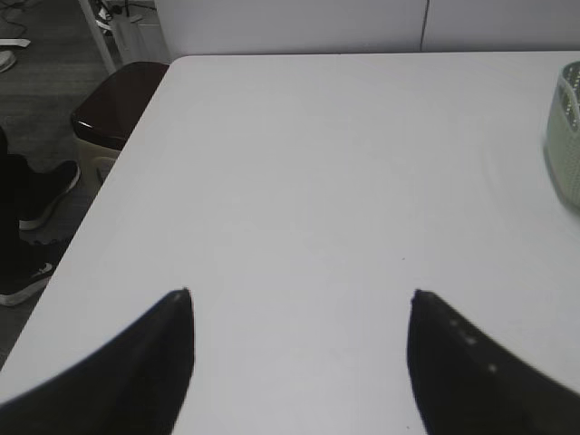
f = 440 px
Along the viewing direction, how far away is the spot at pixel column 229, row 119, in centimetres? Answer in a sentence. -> Measured from the camera, the spot at pixel column 229, row 119 is 57.6 cm away.
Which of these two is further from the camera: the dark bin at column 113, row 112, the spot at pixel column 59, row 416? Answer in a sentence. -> As for the dark bin at column 113, row 112 and the spot at pixel column 59, row 416, the farther away is the dark bin at column 113, row 112.
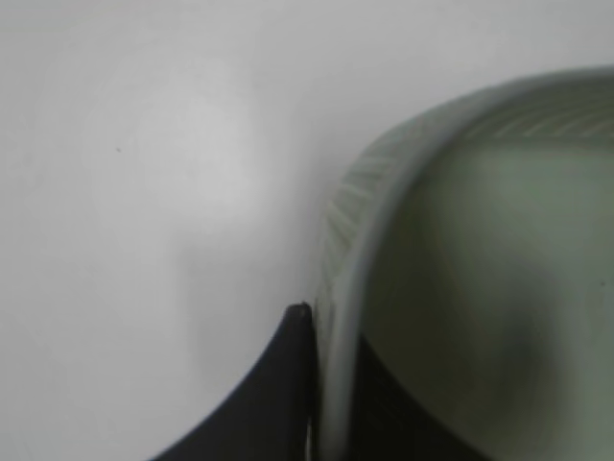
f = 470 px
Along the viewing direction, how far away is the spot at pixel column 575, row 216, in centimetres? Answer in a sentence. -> Measured from the camera, the spot at pixel column 575, row 216 is 18.4 cm away.
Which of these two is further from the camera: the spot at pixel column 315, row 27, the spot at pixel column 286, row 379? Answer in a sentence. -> As for the spot at pixel column 315, row 27 and the spot at pixel column 286, row 379, the farther away is the spot at pixel column 315, row 27.
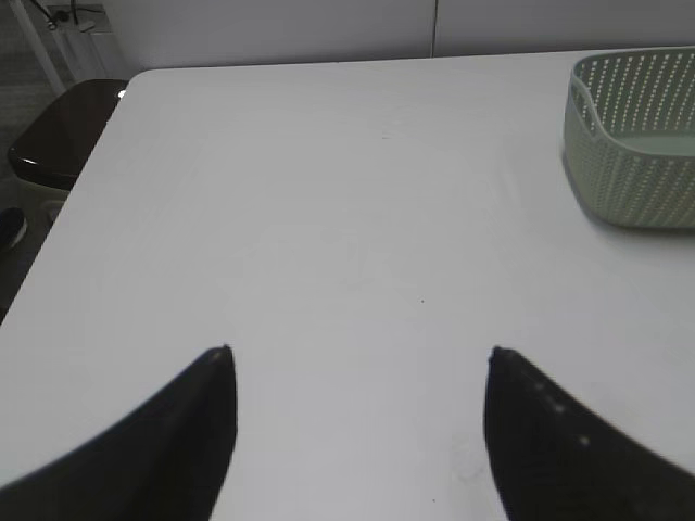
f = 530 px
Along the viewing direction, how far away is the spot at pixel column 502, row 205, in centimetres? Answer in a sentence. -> Measured from the camera, the spot at pixel column 502, row 205 is 49.4 cm away.
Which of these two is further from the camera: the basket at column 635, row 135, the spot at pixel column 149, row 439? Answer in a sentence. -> As for the basket at column 635, row 135 and the spot at pixel column 149, row 439, the farther away is the basket at column 635, row 135.
